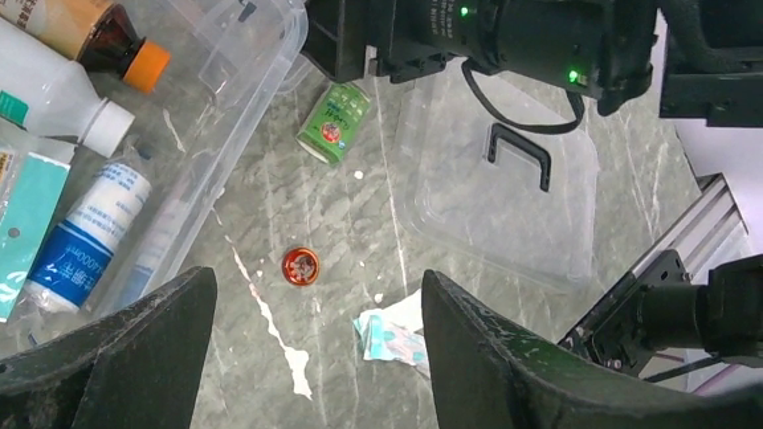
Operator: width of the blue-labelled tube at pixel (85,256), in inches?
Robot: Somewhere near 1.2 inches.
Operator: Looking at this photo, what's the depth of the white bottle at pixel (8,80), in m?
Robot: Around 0.254 meters.
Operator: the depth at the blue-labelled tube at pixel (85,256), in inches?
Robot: Maybe 10.4 inches.
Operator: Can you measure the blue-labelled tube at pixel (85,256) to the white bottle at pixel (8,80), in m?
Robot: I'd say 0.095 meters.
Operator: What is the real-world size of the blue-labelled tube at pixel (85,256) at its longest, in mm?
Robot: Roughly 84 millimeters at its longest.
